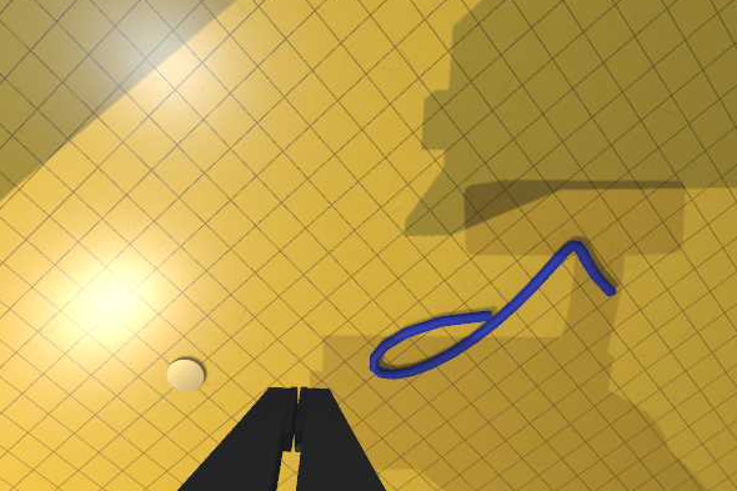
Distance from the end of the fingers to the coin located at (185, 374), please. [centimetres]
Estimated at 10.0 centimetres.

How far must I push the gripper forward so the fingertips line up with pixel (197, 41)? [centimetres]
7.0 centimetres or so.

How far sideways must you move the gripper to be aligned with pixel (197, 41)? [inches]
About 1.8 inches left, I think.

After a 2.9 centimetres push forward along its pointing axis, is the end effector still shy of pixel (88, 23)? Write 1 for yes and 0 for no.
1

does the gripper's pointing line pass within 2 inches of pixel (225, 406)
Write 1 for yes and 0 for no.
0

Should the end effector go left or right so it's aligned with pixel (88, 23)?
Left, as far as I can tell.

